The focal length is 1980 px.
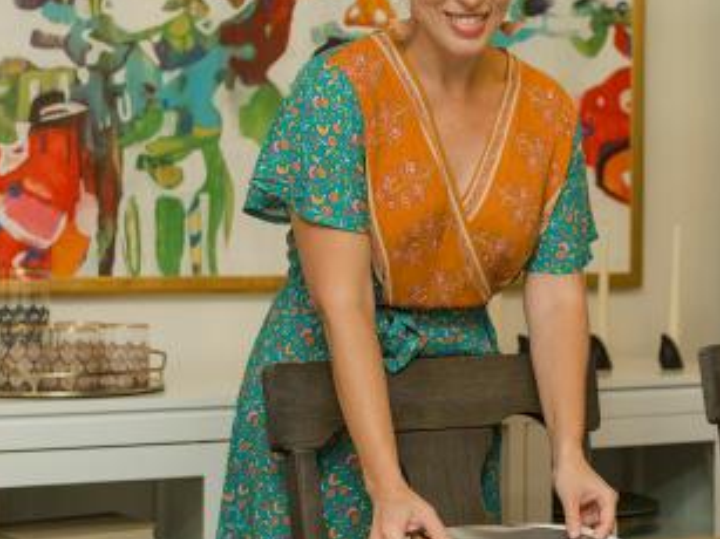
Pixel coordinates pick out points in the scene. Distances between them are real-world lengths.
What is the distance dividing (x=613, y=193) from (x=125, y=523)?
1.28 meters

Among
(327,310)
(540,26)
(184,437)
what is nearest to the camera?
(327,310)

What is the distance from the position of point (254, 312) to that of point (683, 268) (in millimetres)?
959

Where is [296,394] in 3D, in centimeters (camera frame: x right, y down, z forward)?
(-7, 15, 233)

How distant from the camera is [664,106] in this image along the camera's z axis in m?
4.05

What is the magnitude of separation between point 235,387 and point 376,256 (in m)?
1.04

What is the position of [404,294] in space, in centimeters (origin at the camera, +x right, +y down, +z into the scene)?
(6, 3, 247)

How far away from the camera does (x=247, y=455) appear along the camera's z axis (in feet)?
8.55

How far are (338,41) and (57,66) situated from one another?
1.69 ft

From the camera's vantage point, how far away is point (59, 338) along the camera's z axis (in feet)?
10.6

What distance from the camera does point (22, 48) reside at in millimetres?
3454

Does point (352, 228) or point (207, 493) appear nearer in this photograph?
point (352, 228)

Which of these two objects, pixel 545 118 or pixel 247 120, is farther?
pixel 247 120

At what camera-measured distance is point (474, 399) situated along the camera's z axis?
2455mm

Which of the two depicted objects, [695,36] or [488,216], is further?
[695,36]

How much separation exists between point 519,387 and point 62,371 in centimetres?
99

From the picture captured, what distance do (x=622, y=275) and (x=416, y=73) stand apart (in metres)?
1.66

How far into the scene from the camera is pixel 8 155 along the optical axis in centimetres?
344

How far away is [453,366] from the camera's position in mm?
2457

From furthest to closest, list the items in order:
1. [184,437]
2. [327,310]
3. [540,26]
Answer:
1. [540,26]
2. [184,437]
3. [327,310]

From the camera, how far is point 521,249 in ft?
8.15

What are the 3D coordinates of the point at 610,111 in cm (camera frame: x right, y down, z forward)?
(50, -32, 396)

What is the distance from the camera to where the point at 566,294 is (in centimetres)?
246
